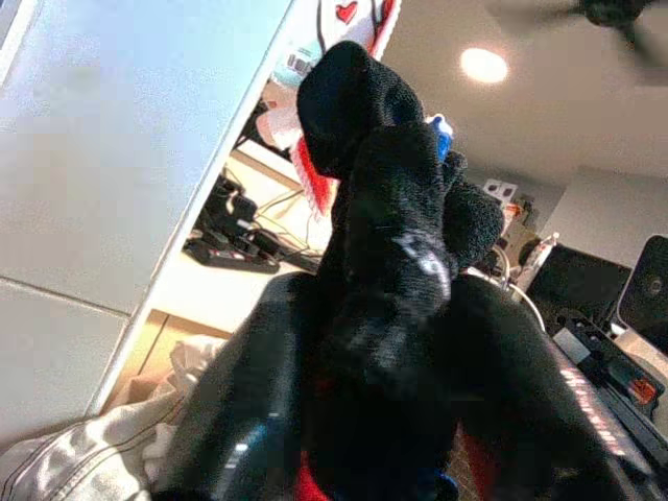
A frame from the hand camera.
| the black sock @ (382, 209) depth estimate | 7.9 centimeters |
